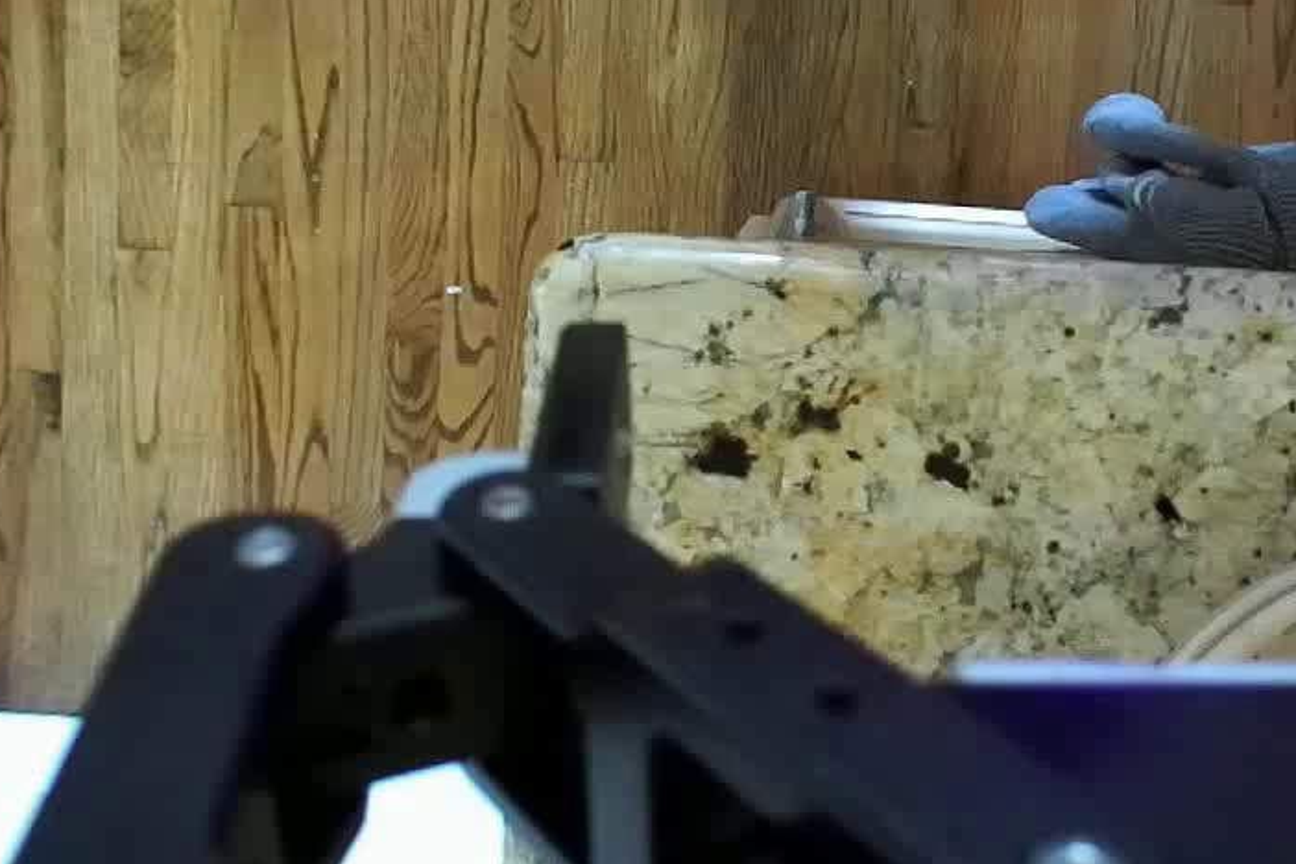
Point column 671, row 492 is 0 centimeters above the countertop.
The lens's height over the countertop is 47 centimeters.
